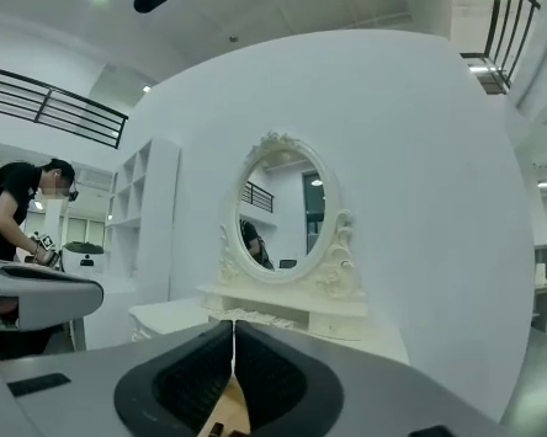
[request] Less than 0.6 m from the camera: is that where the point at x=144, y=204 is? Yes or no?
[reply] no
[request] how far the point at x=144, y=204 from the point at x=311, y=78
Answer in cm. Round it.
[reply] 129 cm
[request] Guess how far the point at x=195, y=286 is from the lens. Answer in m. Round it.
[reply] 1.02 m
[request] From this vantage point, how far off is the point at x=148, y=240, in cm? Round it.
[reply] 105 cm
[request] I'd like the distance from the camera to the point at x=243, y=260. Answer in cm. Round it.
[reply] 86 cm
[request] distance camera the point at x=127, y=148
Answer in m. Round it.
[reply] 2.24 m
